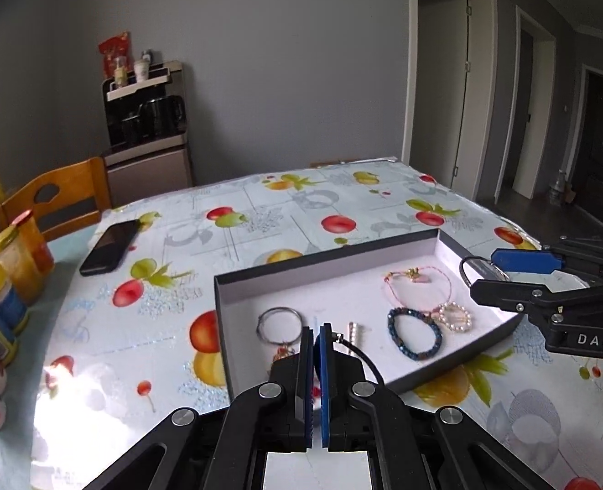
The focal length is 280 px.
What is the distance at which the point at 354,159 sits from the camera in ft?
5.356

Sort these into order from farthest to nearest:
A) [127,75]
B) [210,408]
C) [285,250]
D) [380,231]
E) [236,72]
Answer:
[236,72], [127,75], [380,231], [285,250], [210,408]

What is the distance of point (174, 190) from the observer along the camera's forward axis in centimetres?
103.8

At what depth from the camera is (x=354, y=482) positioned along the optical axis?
0.469 ft

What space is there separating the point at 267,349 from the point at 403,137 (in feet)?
5.742

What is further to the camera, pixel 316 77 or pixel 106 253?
pixel 316 77

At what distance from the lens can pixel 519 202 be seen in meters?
2.350

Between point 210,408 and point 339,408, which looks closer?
point 339,408

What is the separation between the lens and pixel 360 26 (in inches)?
46.95

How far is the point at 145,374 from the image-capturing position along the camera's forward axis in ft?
0.735

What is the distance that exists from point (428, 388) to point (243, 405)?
7.92 inches

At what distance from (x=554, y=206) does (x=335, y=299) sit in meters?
3.677

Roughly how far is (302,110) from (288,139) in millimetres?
182

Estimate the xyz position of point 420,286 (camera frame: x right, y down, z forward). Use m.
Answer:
(0.142, 0.048, 0.311)

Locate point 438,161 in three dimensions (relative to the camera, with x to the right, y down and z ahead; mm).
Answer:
(1181, -752, 2184)

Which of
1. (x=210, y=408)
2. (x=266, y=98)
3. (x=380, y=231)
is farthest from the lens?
(x=266, y=98)

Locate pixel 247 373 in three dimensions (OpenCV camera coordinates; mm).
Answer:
(-49, 113, 228)

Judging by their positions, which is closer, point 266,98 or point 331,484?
point 331,484

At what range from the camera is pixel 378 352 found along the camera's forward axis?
23.9 cm

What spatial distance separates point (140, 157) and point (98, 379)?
96.6 centimetres

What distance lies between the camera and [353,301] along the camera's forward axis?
29.7cm

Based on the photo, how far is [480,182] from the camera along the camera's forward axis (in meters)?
2.096

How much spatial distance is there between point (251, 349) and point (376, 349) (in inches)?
4.66
